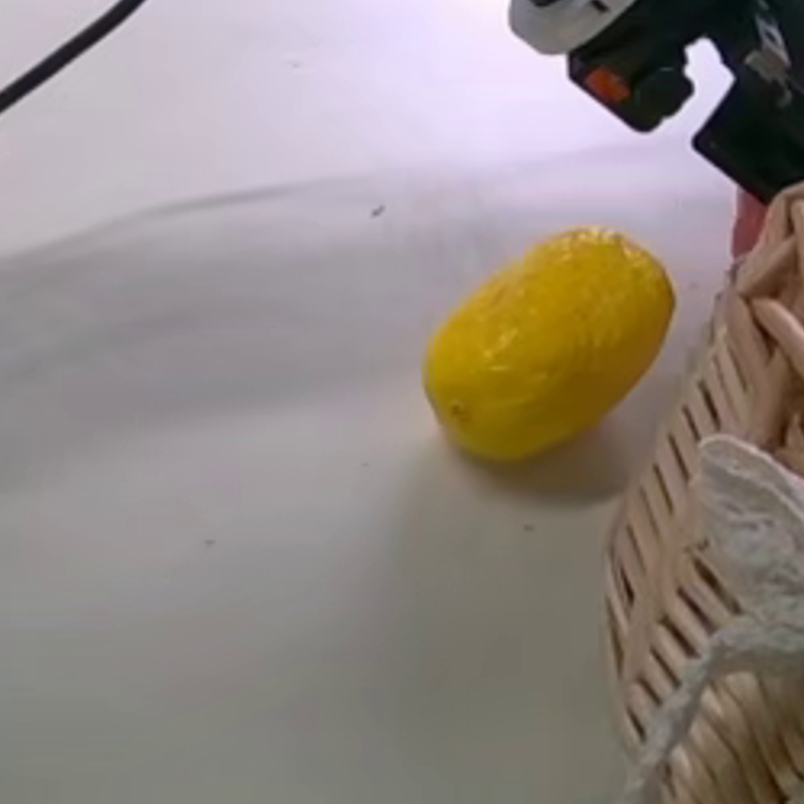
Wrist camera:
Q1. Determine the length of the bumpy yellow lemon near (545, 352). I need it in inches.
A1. 2.5 in.

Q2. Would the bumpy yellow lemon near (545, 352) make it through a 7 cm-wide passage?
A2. Yes.

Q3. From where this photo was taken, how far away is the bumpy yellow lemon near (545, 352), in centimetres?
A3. 29.6 cm.

